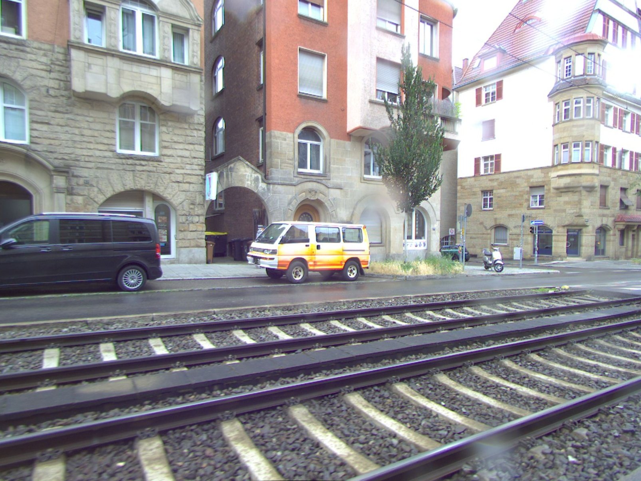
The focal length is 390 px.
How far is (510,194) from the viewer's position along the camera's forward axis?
36678 mm

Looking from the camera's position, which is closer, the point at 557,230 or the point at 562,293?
the point at 562,293

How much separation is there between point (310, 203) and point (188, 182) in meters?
6.08

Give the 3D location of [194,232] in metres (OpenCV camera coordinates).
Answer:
(-4.99, -0.32, 15.41)

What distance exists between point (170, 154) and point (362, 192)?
9.45 metres

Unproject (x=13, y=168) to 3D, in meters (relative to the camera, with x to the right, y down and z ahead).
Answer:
(-9.78, -2.19, 12.17)

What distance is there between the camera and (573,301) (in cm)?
1133

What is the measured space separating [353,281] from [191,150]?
7921 mm

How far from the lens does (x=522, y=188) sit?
117 ft

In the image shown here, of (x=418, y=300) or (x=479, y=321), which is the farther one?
(x=418, y=300)

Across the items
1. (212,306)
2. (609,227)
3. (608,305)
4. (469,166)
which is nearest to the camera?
(212,306)

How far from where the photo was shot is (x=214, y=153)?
75.1ft

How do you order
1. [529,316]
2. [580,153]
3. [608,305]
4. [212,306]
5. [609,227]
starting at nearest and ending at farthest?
1. [212,306]
2. [529,316]
3. [608,305]
4. [580,153]
5. [609,227]

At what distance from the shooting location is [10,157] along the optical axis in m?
12.1

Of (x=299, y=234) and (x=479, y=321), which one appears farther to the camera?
(x=299, y=234)

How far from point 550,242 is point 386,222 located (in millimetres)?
20114

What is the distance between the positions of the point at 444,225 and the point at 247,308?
4100 centimetres

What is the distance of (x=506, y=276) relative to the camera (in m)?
16.3

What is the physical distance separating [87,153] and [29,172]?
183 centimetres

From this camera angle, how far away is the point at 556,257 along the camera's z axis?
33331 millimetres

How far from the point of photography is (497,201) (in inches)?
1481

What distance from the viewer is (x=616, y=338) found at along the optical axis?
276 inches

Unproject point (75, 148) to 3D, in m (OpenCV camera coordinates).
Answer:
(-8.35, -2.99, 13.08)
